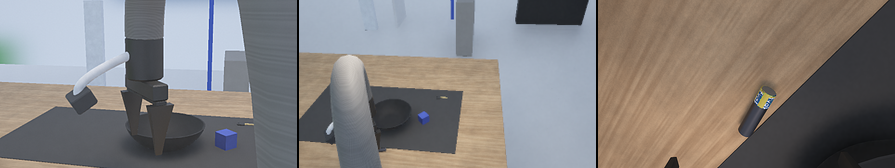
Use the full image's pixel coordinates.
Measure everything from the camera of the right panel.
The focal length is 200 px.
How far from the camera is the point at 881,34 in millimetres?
148

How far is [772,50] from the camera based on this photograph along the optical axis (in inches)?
6.08

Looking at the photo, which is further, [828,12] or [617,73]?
[617,73]

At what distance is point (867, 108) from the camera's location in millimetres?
183

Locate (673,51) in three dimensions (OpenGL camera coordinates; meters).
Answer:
(-0.057, 0.025, -0.154)

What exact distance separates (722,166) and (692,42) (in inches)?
5.65

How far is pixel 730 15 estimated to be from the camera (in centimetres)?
14.1

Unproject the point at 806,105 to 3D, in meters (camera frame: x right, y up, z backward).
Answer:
(0.055, -0.020, -0.180)

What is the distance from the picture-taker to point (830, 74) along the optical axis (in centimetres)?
16.4

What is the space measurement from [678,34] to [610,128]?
123mm

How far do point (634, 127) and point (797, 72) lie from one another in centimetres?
16.3

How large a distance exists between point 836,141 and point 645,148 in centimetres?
19.8

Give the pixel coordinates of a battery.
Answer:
[757, 110]

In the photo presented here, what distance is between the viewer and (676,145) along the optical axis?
0.205m

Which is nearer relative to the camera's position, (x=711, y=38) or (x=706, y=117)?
(x=711, y=38)

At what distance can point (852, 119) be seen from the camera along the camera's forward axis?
0.621ft

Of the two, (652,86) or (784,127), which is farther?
(784,127)

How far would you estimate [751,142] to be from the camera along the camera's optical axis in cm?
20.3
